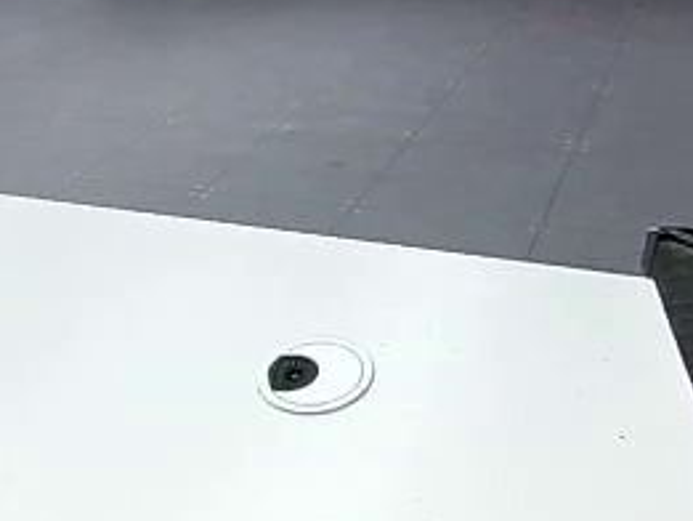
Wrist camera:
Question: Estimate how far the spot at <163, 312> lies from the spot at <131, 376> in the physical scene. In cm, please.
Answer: 5.9cm.

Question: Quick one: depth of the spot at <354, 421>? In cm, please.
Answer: 38.3cm.

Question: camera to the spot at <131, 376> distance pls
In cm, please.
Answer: 42.4cm.

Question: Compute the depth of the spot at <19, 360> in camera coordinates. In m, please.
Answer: 0.448m.

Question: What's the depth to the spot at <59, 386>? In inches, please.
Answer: 16.7in.

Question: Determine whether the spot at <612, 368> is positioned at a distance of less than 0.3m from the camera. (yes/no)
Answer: No.

